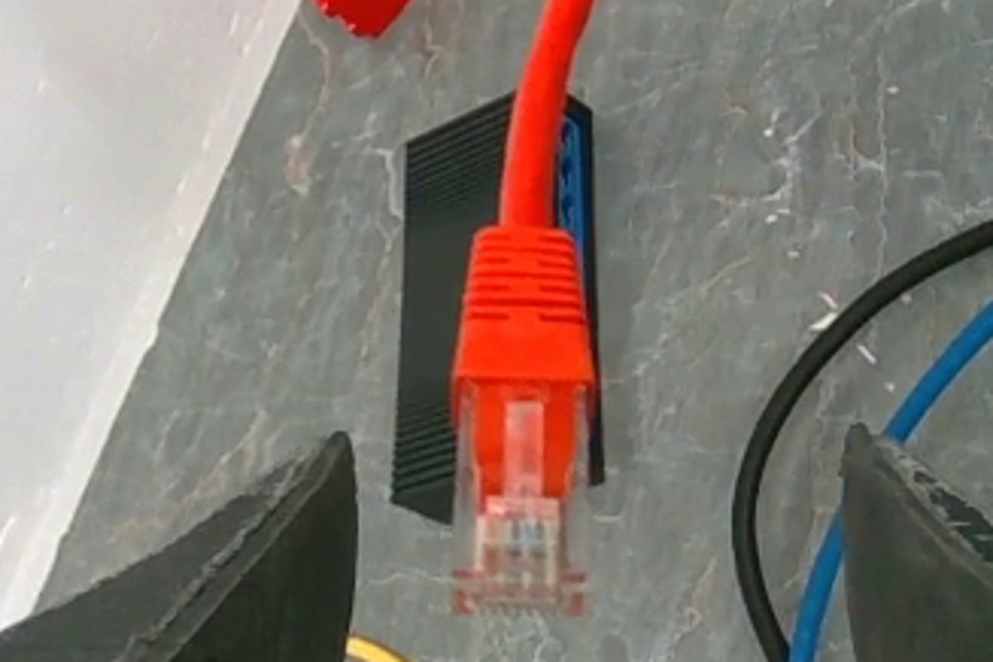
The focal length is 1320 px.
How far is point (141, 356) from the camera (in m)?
0.586
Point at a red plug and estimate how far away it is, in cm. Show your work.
Pixel: (529, 435)
Endpoints: (453, 418), (586, 421)
Size in the image = √((586 - 453)² + (421 - 418)²) = 133 px
Actual size ≈ 1.3 cm
Depth = focal length × actual size / size in the image = 1320 × 1.3 / 133 = 12.9 cm
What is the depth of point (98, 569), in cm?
55.0
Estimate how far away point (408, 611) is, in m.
0.439
